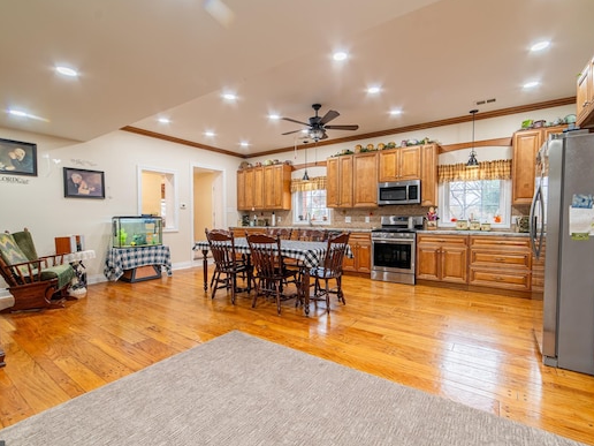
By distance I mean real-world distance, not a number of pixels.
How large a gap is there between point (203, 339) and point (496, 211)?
15.5 ft

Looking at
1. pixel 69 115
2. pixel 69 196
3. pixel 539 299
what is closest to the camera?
pixel 539 299

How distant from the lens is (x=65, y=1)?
1.71 metres

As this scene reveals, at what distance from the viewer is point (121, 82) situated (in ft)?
8.96

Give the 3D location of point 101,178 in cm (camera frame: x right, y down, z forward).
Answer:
(-341, -78, 500)

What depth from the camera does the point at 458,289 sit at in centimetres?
447

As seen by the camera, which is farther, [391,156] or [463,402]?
[391,156]

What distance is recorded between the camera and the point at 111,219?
514 cm

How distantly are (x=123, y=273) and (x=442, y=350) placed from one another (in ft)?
15.9

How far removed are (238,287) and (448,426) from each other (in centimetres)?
327

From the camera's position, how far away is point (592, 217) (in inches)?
80.3

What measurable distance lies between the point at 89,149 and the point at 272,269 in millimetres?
3950

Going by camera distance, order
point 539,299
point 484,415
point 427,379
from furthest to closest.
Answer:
point 539,299, point 427,379, point 484,415

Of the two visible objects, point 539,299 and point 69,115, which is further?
point 69,115

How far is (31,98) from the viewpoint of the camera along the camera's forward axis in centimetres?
305

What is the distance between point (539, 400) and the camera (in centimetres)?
183

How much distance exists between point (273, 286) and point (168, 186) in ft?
11.3

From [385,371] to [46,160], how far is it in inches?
214

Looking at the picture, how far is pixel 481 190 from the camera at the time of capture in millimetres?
4797

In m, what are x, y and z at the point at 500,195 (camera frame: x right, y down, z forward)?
(3.23, -0.44, 4.65)

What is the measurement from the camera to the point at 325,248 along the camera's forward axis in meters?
3.39

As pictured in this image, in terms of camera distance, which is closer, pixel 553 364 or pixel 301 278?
pixel 553 364

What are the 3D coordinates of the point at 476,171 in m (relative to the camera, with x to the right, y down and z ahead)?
(2.92, -0.85, 4.76)
